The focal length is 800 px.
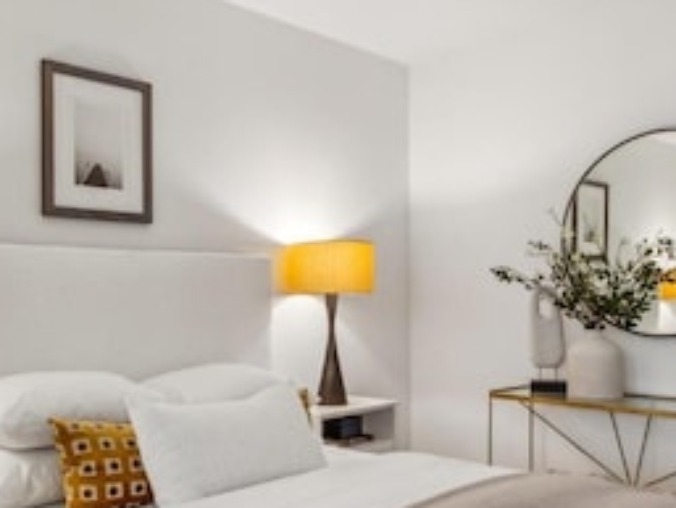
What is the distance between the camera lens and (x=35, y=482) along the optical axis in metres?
2.16

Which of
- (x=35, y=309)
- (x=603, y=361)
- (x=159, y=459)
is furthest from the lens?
(x=603, y=361)

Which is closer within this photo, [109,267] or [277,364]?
[109,267]

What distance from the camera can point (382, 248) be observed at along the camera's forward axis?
4243 millimetres

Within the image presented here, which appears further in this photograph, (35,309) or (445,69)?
(445,69)

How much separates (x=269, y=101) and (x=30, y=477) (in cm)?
210

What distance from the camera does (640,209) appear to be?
11.5 ft

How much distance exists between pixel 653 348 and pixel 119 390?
7.42 feet

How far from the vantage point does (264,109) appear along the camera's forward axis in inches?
145

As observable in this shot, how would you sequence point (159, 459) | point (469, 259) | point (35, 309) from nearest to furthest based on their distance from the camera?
1. point (159, 459)
2. point (35, 309)
3. point (469, 259)

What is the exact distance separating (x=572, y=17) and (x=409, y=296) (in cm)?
159

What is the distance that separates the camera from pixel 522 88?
3956 mm

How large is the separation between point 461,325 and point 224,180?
1.46 metres

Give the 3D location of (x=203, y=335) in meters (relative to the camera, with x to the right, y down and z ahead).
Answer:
(-0.55, 0.33, 3.21)

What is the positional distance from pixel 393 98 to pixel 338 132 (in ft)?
1.62

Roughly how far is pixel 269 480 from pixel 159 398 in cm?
50

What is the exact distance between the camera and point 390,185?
4.31 m

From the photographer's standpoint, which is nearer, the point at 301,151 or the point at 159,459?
the point at 159,459

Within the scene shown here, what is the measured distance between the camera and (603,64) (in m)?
3.68

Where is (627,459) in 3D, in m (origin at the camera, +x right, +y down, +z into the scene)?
(1.26, 0.91, 3.52)

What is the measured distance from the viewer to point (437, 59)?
4.31 m

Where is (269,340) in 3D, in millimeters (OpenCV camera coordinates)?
(-307, 389, 3517)
